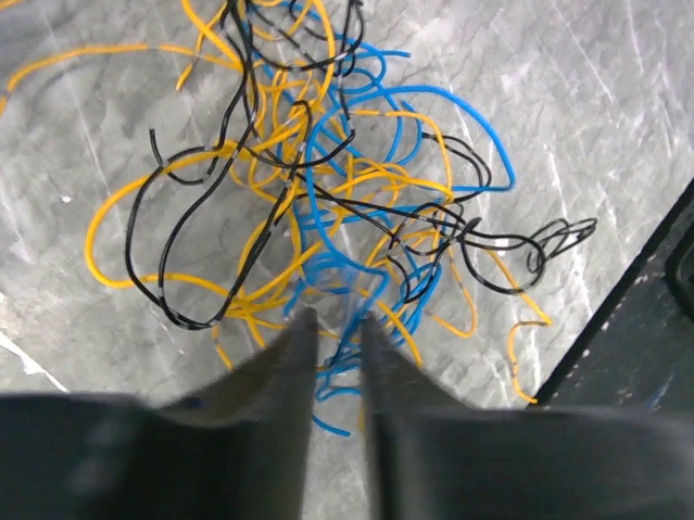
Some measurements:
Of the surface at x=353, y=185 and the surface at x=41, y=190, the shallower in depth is the surface at x=41, y=190.
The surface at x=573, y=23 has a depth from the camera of 25.0 centimetres.
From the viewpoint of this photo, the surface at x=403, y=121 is 20.7 centimetres away.
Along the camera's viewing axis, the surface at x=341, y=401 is 19.5 centimetres out.
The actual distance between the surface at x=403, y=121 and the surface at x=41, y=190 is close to 14.1 centimetres.
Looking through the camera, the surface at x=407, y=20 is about 20.8 centimetres away.
